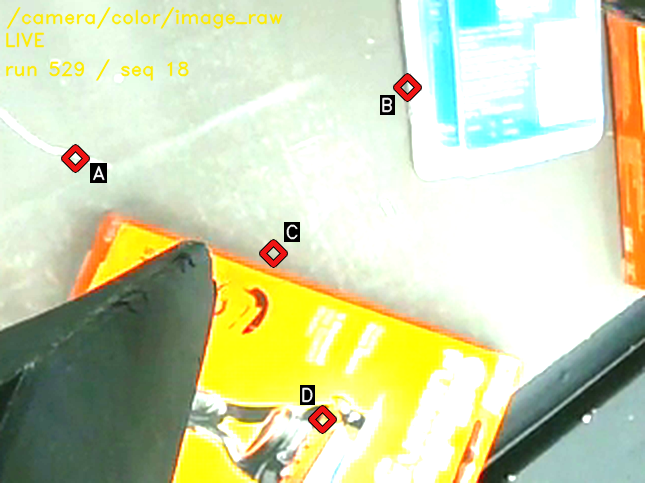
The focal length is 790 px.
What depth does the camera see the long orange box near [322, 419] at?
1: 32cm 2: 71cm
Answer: 1
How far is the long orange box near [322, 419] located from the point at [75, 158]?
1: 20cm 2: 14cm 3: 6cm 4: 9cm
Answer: 2
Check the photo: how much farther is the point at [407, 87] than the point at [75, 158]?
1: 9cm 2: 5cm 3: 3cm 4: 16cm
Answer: 2
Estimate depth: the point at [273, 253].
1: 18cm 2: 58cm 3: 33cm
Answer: 3
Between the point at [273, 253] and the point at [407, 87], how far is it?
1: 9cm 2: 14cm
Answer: 1
